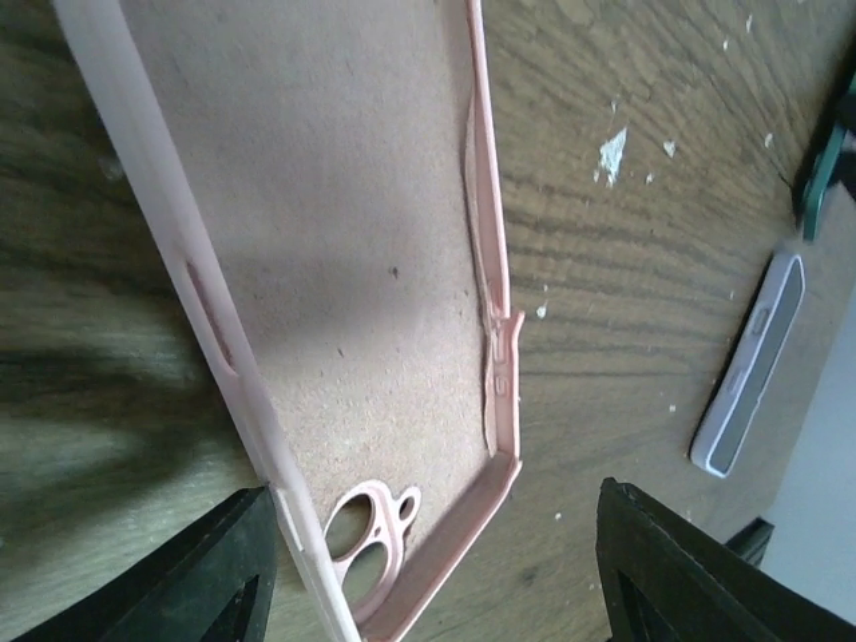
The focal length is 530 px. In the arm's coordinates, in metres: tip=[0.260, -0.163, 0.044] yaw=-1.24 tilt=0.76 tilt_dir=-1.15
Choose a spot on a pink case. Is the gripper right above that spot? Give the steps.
Pink case: pixel (143, 96)
Going straight down, the gripper lands at: (323, 435)
Offset right in the picture ≈ -0.026 m
Offset up in the picture ≈ 0.071 m
Picture right, in the arm's axes = (cos(yaw), sin(yaw)) = (cos(-1.24), sin(-1.24)) = (0.325, -0.946)
Picture up, in the arm's axes = (-sin(yaw), cos(yaw)) = (0.946, 0.325)
Move = offset right × picture right + offset up × picture up = -0.026 × (0.325, -0.946) + 0.071 × (0.946, 0.325) = (0.059, 0.048) m
Goal = tip + move = (0.260, -0.163) + (0.059, 0.048) = (0.319, -0.115) m
Distance to move = √(0.059² + 0.048²) = 0.076 m
Lined up (within 0.02 m)? 0.076 ≥ 0.02, so no
